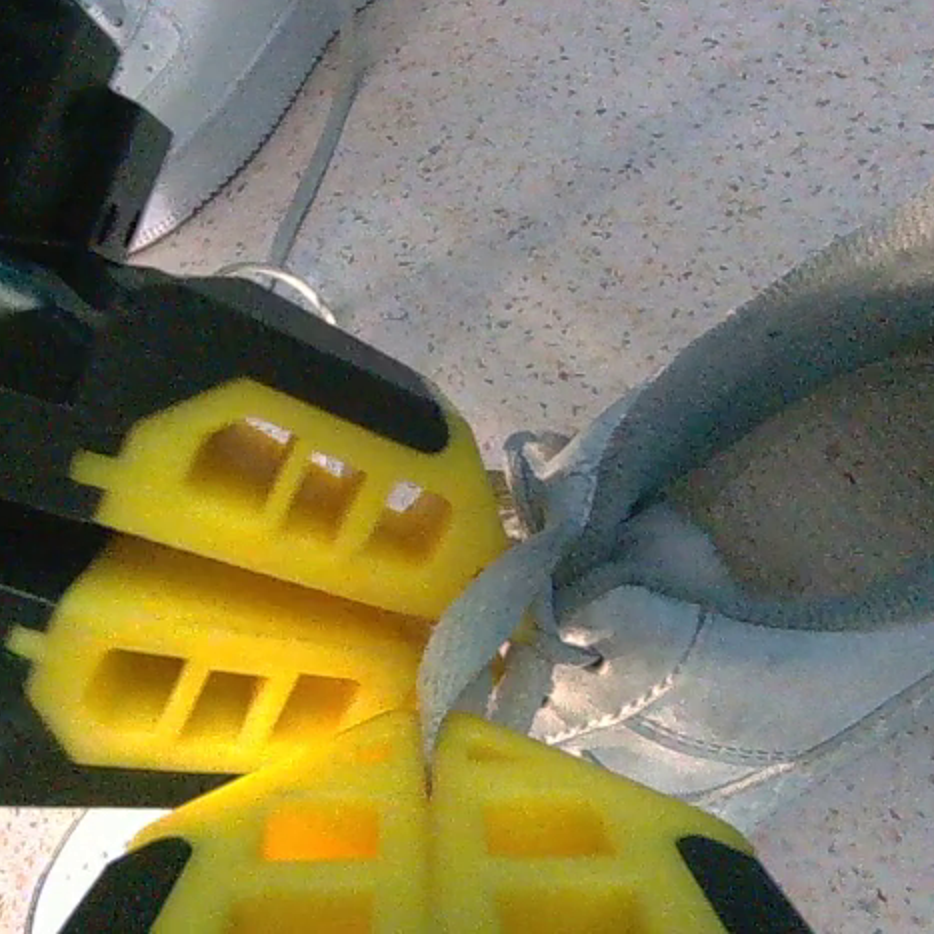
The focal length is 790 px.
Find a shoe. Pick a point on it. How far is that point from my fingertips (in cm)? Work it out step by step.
Where the fingertips would meet: pixel (430, 752), depth ≈ 9.3 cm
Shoe: pixel (797, 533), depth ≈ 18.7 cm
Ahead = object depth - fingertip depth = 18.7 - 9.3 = 9.4 cm
Right of the fingertips ≈ 8.9 cm
Down from the fingertips ≈ -1.8 cm
Distance = sqrt(ahead^2 + right^2 + down^2) = sqrt(9.4^2 + 8.9^2 + (-1.8)^2) = 13.1 cm
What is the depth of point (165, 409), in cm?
7.8
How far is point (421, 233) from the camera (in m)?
0.29
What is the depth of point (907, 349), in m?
0.16
